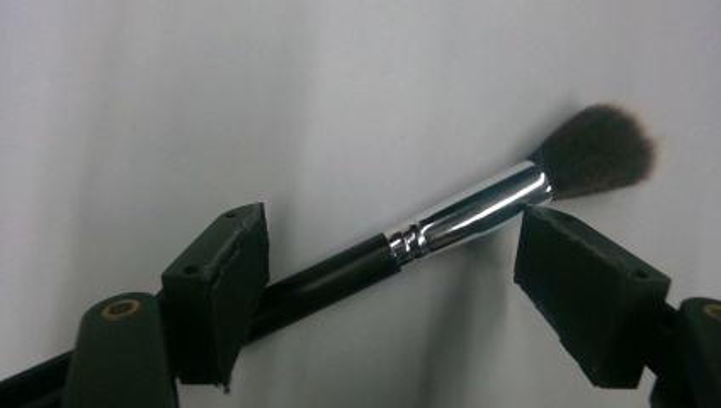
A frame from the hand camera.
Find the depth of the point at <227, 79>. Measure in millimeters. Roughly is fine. 110 mm
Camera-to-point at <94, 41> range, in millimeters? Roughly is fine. 109 mm
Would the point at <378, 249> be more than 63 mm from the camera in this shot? yes
